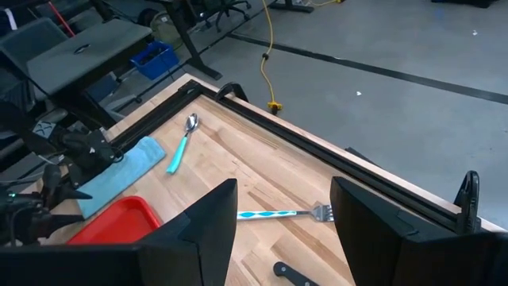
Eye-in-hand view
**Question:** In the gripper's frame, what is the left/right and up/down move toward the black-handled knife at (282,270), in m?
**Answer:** It's 0.025 meters right and 0.257 meters down.

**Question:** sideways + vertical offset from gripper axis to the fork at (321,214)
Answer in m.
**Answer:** Move the gripper 0.093 meters right and 0.202 meters down.

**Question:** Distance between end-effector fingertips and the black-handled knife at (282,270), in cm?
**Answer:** About 32.5 centimeters straight-line.

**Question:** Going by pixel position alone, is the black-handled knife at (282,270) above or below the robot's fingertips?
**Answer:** In the frame, the black-handled knife at (282,270) is below the robot's fingertips.

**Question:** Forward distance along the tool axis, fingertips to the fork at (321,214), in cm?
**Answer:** 26.0 centimeters or so.

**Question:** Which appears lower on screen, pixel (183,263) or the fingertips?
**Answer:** In the picture, pixel (183,263) appears lower than the fingertips.

